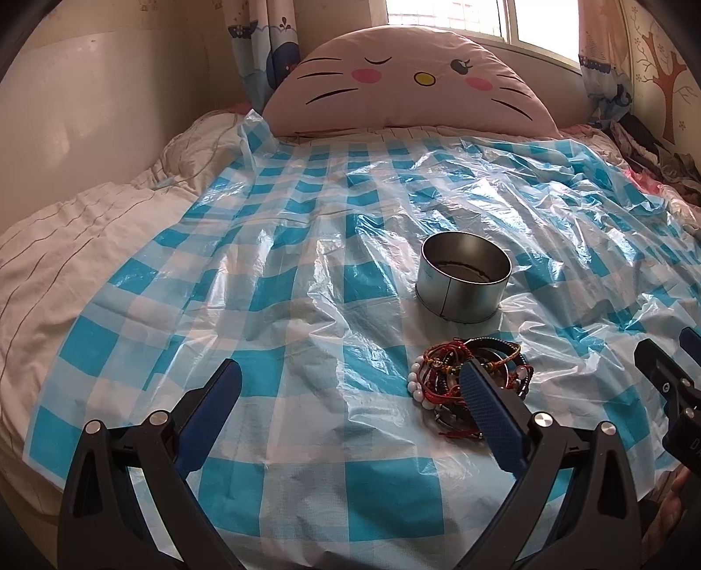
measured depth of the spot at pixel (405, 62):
676 mm
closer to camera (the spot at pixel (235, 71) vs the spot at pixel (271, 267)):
The spot at pixel (271, 267)
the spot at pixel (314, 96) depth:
737 mm
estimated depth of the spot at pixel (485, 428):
80 mm
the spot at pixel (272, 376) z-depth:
212 mm
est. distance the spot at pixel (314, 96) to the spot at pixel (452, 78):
475 mm
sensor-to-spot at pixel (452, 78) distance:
672 mm
